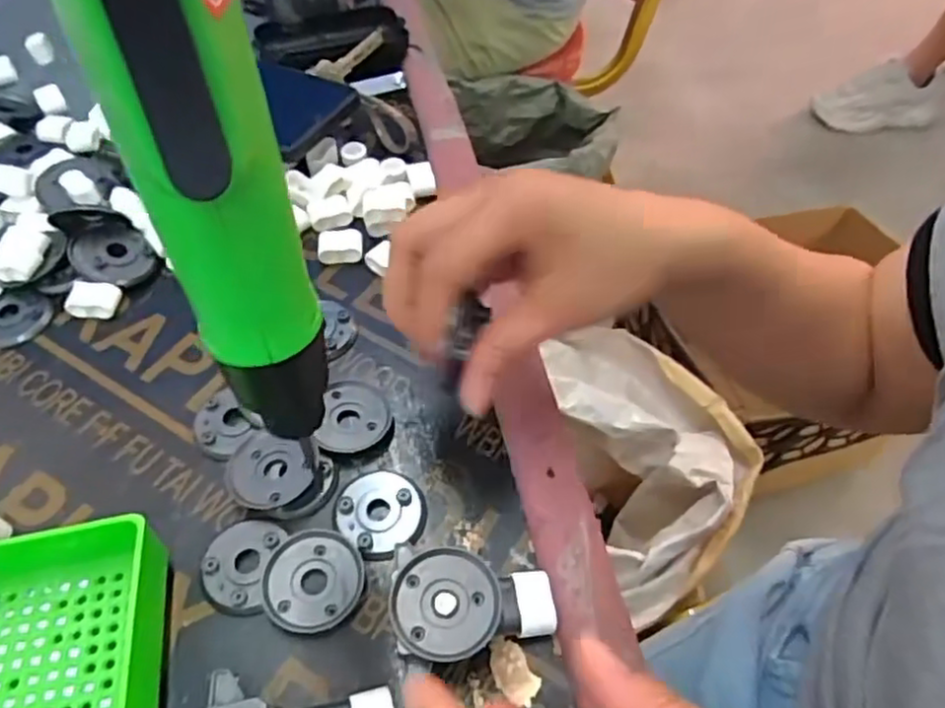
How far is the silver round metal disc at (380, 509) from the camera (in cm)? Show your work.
Endpoints: (333, 515), (427, 515)
Physical span ≈ 4.3 cm
Span in the image = 427 − 333 = 94 px
Focal length ≈ 680 px
Depth = focal length × physical span ÷ span in the image = 680 × 4.3 ÷ 94 = 31.1 cm
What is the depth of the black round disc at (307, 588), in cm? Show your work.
Endpoints: (313, 529), (313, 635)
Physical span ≈ 4.6 cm
Span in the image = 635 − 529 = 106 px
Depth = focal length × physical span ÷ span in the image = 680 × 4.6 ÷ 106 = 29.5 cm
